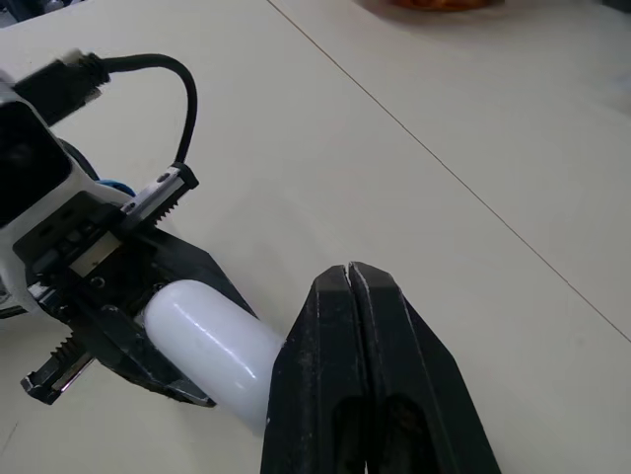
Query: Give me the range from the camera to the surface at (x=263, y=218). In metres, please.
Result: 0.301 m
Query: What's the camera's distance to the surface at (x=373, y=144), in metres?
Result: 0.337 m
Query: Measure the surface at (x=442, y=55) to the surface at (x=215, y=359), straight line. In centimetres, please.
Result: 40.9 cm
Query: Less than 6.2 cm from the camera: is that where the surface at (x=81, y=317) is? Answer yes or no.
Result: no
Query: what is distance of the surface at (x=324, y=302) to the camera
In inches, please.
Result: 3.0 in
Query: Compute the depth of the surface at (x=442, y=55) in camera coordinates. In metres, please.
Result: 0.398 m
